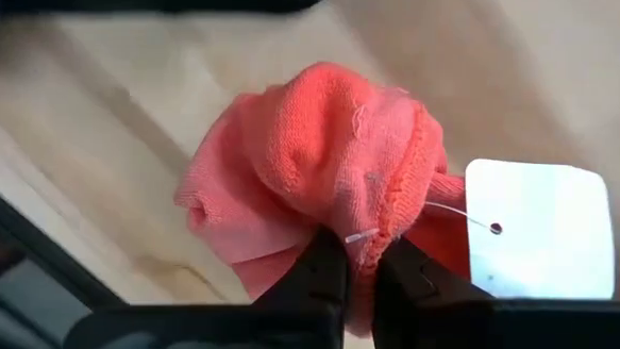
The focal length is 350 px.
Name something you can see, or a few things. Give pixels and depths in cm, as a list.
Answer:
- small coral-red cloth [328,168]: 8.9 cm
- white tag [535,227]: 9.4 cm

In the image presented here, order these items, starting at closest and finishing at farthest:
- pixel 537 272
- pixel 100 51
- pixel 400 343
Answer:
pixel 400 343 < pixel 537 272 < pixel 100 51

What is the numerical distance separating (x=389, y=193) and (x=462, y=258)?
33 millimetres

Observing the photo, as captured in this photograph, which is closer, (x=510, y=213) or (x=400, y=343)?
(x=400, y=343)

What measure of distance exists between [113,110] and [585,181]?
0.176m

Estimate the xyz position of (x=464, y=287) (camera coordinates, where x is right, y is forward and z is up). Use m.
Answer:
(0.027, 0.060, -0.020)

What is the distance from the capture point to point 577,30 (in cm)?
11.4

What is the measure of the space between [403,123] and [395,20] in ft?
0.176

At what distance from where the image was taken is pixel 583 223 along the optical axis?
0.310ft

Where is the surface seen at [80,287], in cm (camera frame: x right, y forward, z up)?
(-12.4, 18.9, -6.1)

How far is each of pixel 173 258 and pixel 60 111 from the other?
0.274ft

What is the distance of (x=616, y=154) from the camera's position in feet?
0.412

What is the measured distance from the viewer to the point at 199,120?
14.6cm

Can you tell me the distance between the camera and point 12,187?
17.1 centimetres

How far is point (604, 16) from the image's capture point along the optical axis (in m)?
0.112

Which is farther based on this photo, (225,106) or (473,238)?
(225,106)

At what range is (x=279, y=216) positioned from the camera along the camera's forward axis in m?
0.102

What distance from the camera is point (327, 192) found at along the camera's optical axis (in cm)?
8.7
